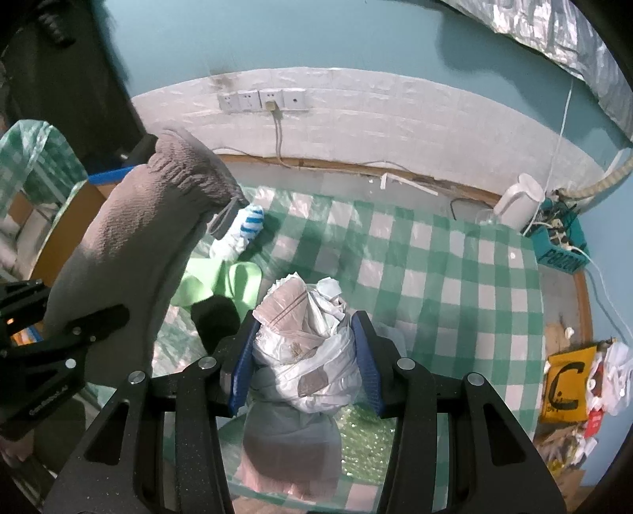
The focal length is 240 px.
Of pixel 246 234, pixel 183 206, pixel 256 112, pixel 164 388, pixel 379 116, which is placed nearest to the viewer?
pixel 164 388

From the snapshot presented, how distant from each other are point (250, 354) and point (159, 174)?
109 mm

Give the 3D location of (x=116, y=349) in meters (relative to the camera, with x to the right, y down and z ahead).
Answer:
(-0.142, 0.070, 0.132)

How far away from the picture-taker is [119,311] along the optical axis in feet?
0.411

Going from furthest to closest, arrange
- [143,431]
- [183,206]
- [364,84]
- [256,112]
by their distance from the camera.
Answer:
1. [256,112]
2. [364,84]
3. [183,206]
4. [143,431]

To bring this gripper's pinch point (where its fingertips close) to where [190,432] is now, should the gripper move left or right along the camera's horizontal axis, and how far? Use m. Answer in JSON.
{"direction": "left", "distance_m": 0.030}

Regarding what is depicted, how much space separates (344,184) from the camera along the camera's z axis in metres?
0.872

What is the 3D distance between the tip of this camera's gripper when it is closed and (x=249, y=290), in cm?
18.9

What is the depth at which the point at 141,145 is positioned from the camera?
0.828m

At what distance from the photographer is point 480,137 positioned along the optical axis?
1.927ft

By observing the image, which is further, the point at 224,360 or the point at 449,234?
the point at 449,234

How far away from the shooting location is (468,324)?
0.258 meters

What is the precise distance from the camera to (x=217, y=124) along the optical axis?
2.740ft

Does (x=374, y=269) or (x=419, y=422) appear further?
(x=374, y=269)

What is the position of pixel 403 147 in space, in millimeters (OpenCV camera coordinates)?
(340, -379, 745)

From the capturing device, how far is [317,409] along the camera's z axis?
8.8 cm

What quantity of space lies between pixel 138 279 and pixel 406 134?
83.4 cm

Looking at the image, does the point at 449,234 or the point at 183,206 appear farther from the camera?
the point at 449,234

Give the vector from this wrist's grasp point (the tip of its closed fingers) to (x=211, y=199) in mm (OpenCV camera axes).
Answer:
(-59, -71, 10)

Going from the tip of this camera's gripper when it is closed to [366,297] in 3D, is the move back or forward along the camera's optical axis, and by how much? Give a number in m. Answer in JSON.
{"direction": "forward", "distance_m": 0.164}

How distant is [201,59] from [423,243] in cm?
88.1

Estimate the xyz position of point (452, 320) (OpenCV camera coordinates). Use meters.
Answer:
(0.188, 0.082, 0.266)

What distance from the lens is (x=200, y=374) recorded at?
68 millimetres

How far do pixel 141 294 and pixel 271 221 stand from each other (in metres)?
0.232

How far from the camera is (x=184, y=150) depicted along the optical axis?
0.119 meters

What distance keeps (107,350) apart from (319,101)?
81.9cm

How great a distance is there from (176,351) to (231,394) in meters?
0.251
